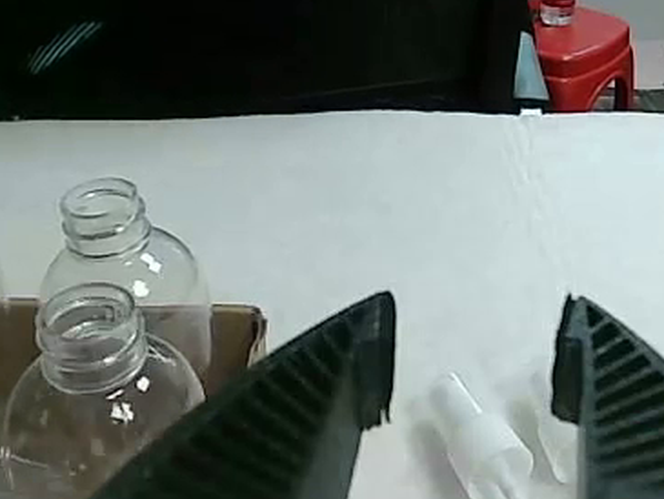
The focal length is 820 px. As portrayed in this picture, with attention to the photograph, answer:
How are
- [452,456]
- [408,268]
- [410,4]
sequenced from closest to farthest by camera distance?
[452,456], [408,268], [410,4]

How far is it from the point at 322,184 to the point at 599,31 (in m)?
1.036

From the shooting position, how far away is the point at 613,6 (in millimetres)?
1613

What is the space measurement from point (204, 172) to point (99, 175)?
0.054 m

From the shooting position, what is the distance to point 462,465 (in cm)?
26.0

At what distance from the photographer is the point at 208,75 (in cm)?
60.5

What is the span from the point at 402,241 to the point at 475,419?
0.394ft

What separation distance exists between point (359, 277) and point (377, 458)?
93 mm

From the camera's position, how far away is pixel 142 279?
0.698ft

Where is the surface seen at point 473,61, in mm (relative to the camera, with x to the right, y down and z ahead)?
(101, -135, 579)

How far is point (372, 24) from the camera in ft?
1.874

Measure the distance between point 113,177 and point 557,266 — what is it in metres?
0.229

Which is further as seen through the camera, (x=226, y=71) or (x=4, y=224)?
(x=226, y=71)

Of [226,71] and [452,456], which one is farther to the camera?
[226,71]

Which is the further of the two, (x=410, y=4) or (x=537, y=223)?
(x=410, y=4)

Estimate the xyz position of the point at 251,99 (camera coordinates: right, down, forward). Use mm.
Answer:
(-59, -111, 614)

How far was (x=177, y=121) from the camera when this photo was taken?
1.569 feet

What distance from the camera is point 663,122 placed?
0.442 m

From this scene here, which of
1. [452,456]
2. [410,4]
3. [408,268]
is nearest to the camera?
[452,456]

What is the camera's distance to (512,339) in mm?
315

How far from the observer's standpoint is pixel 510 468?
0.849 feet

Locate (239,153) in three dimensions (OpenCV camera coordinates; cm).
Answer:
(-4.9, -5.1, 44.4)

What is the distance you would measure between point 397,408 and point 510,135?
202mm
